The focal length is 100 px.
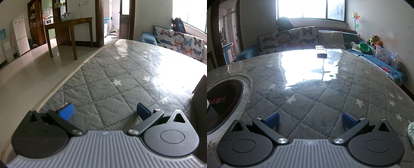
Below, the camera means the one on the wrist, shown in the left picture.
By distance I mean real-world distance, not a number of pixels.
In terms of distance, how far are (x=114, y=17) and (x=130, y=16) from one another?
87.28 inches

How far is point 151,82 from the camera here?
0.210m

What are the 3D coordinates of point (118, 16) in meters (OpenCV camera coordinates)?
(0.545, -2.655, 3.331)

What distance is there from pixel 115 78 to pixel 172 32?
1786mm

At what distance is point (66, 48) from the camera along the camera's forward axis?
2.314m

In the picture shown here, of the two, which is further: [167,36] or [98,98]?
[167,36]

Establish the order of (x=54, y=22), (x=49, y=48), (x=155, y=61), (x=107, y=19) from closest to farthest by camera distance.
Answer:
(x=155, y=61) < (x=49, y=48) < (x=54, y=22) < (x=107, y=19)

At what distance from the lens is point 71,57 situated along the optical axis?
1.865 metres

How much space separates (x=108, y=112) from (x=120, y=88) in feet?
0.211

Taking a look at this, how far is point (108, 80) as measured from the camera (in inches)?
8.50

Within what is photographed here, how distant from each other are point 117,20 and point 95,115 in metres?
4.201

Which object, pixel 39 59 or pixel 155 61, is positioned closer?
pixel 155 61

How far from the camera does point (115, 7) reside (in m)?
3.150

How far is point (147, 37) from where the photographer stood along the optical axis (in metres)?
1.099

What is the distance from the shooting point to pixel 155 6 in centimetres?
126.2

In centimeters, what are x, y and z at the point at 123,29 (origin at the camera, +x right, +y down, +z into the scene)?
(50.0, -136.9, 231.0)

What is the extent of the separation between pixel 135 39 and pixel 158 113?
2.034 metres

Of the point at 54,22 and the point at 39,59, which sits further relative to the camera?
the point at 54,22

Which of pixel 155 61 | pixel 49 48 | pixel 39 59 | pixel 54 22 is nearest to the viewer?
pixel 155 61

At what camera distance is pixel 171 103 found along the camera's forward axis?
15.6 cm

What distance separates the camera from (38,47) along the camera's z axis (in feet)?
9.070

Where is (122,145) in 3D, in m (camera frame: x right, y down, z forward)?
(0.010, 0.038, 0.048)
